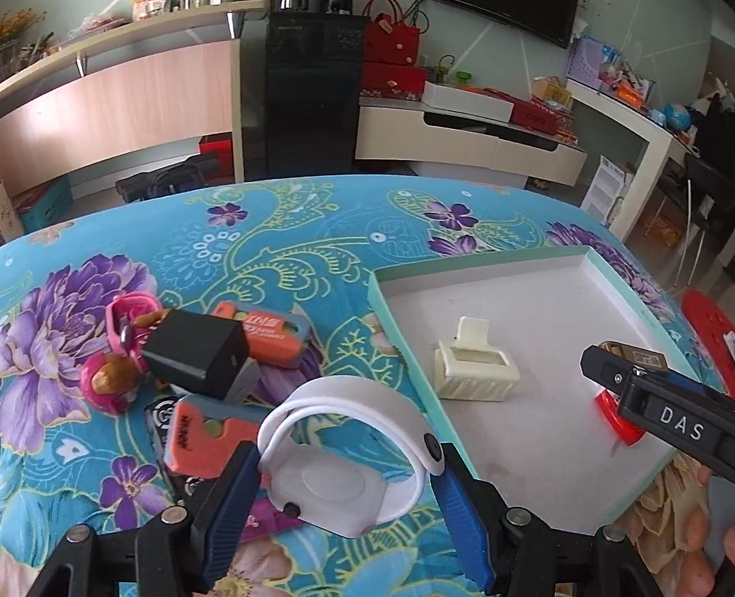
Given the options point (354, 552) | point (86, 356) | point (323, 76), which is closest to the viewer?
point (354, 552)

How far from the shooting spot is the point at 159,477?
0.494 ft

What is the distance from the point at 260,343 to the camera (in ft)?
0.704

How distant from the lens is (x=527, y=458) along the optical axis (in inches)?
7.47

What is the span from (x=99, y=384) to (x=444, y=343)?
0.216m

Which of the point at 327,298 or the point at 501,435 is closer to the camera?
the point at 501,435

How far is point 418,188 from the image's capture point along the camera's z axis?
425mm

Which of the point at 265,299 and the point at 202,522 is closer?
the point at 202,522

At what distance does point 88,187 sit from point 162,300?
5.259 ft

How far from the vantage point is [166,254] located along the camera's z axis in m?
0.288

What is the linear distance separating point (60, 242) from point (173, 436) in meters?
0.356

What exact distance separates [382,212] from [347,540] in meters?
0.314

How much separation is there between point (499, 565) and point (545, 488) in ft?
0.528

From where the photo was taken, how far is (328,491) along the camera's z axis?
0.105m

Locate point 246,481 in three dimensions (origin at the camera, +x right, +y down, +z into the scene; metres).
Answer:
(-0.034, 0.051, 0.084)

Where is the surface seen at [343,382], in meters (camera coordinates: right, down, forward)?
(-0.007, 0.024, 0.099)

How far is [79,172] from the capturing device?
1.142 metres

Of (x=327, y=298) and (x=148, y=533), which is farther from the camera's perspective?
(x=327, y=298)

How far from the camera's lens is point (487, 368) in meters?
0.201

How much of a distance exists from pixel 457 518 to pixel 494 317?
8.78 inches

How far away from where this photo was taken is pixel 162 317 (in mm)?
198

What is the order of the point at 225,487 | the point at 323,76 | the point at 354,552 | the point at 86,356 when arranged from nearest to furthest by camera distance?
the point at 225,487
the point at 354,552
the point at 86,356
the point at 323,76

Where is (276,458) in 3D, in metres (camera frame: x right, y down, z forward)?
(-0.030, 0.053, 0.104)
